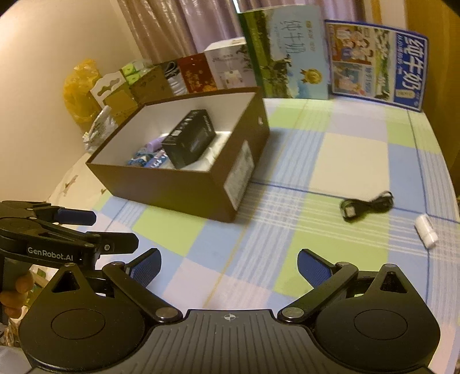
To grasp the black carton, the gripper must open about 8.8 centimetres.
The Euclidean distance from the brown open box at column 178, row 187 to the black carton at column 191, row 141 measures 16.2 centimetres.
